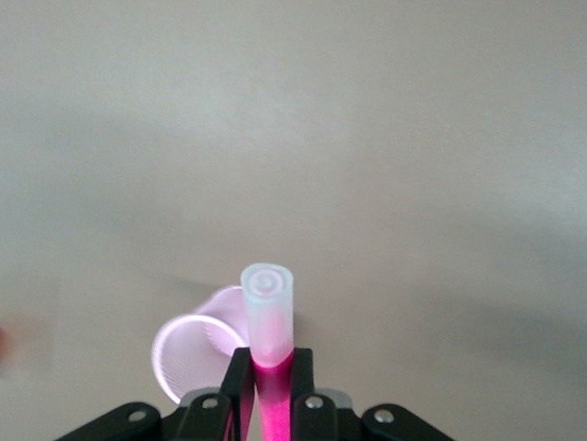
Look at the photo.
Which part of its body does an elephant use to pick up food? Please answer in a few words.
Its trunk
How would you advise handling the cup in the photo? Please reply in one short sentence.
Grip it gently by its side or rim so that the thin wall is not crushed.
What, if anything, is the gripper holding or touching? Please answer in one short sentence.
The gripper is holding a slim, bright pink marker with a translucent end.
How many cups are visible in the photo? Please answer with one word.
One
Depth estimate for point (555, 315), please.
14.1 in
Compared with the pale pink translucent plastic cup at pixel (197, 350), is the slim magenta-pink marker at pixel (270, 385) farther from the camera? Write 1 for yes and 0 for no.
0
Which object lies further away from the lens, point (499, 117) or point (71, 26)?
point (71, 26)
